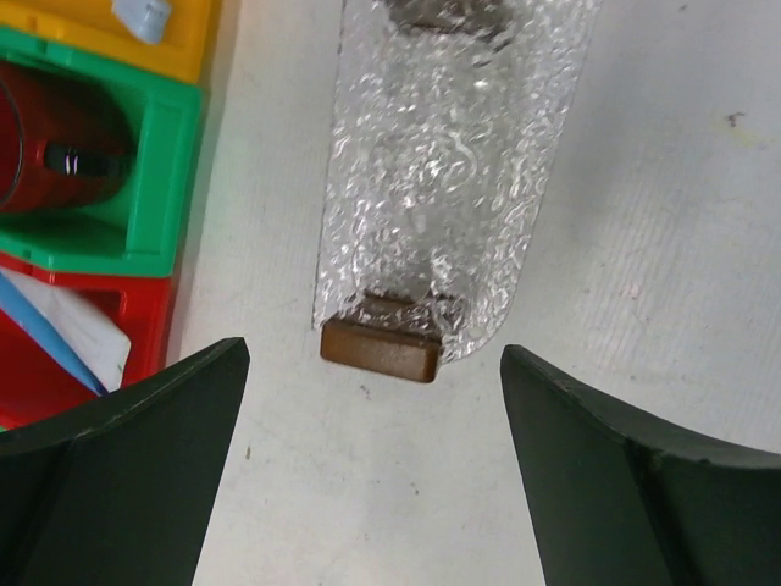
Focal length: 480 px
Q1. How far ahead of the fingertips, along the gripper's axis, is the red cup at (66,145), in inches? Just the number.
A1. 5.6

Q2. The distance from the gripper fingertips to the orange bin at (86,25) is what, in inches? Just the number.
A2. 9.2

Q3. Left or right: where is the red cup at (66,145) relative to the jaws?
A3. left

